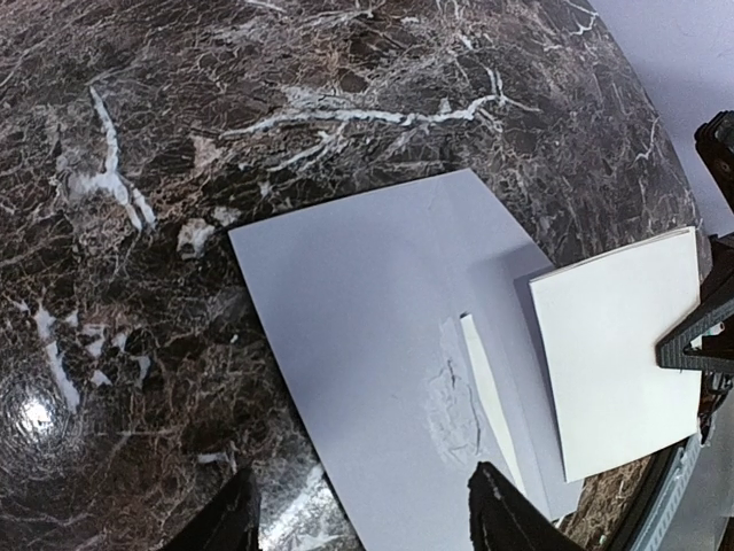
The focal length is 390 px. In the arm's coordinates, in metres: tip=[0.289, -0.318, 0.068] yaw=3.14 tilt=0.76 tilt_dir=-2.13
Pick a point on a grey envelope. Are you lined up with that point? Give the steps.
Grey envelope: at (362, 281)
Where the gripper would land if lowered straight down: (300, 445)
Offset right in the picture ≈ 0.027 m
Offset up in the picture ≈ 0.066 m
Picture right, in the arm's axes = (cos(yaw), sin(yaw)) = (cos(3.14), sin(3.14)) = (-1.000, 0.002)
Picture up, in the arm's axes = (-sin(yaw), cos(yaw)) = (-0.002, -1.000)
Move = offset right · picture right + offset up · picture up = 0.027 · (-1.000, 0.002) + 0.066 · (-0.002, -1.000) = (-0.027, -0.066) m
Target = tip + move = (0.289, -0.318) + (-0.027, -0.066) = (0.262, -0.384) m
Length of the move = √((-0.027)² + (-0.066)²) = 0.071 m
Lined up (within 0.02 m)? 0.071 ≥ 0.02, so no
